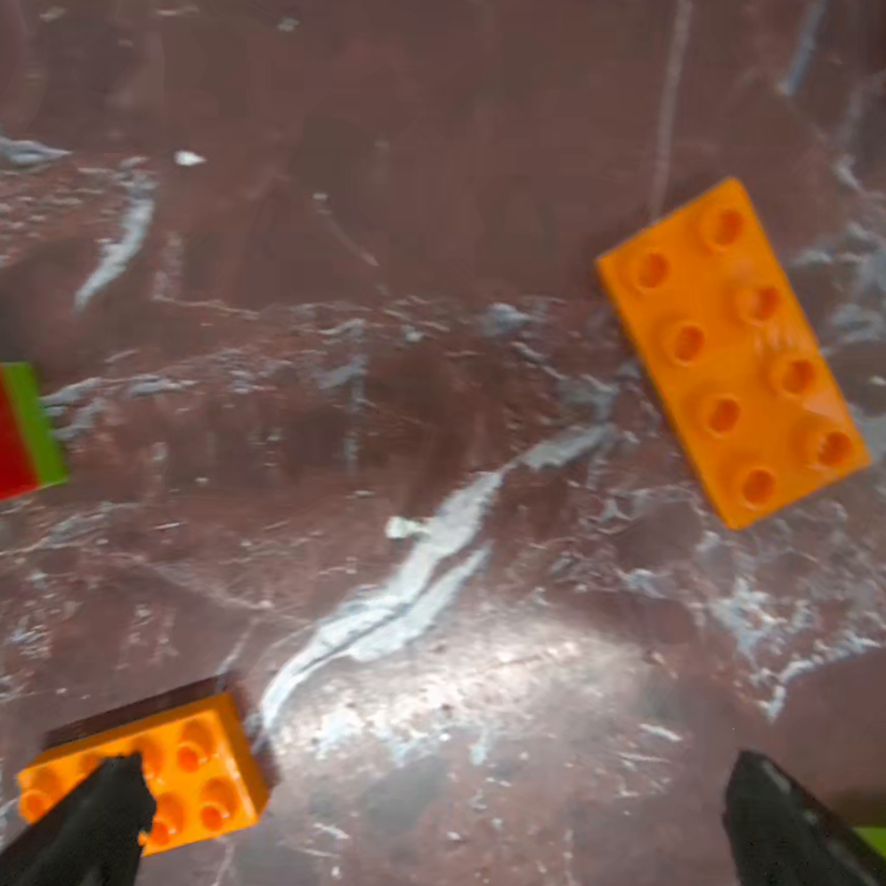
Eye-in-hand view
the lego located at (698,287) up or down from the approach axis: up
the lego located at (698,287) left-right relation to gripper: right
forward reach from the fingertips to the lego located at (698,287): 2.6 inches
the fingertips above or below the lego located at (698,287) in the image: below
